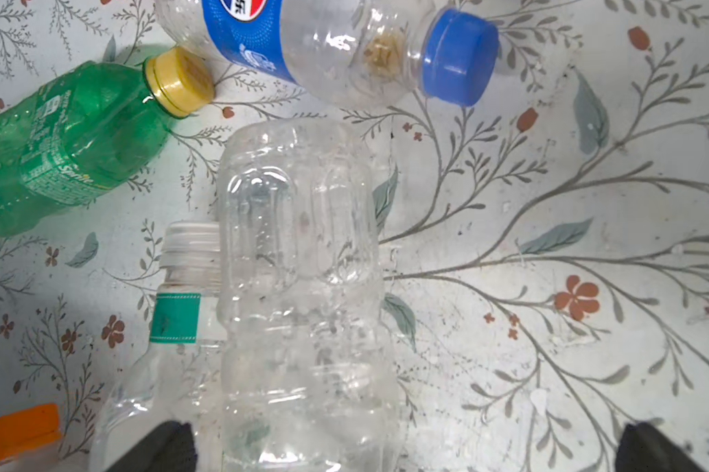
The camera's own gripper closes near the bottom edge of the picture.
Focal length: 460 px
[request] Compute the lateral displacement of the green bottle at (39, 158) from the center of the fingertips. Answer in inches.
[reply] To line the gripper up with the green bottle at (39, 158), it needs to move 7.0 inches to the left.
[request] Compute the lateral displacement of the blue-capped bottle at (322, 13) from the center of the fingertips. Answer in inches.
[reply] To line the gripper up with the blue-capped bottle at (322, 13), it needs to move 1.1 inches to the left.
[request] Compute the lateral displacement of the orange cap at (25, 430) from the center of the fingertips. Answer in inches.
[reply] To line the gripper up with the orange cap at (25, 430), it needs to move 7.3 inches to the left.
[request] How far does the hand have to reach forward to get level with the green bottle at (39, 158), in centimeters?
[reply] Projected onto the approach axis, the distance from the fingertips to the green bottle at (39, 158) comes to 14.7 centimeters.
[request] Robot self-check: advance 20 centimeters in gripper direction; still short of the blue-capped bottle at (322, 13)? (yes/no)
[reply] No.
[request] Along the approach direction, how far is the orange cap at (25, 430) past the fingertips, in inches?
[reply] The approach-axis offset between the TCP and the orange cap at (25, 430) is 3.6 inches.
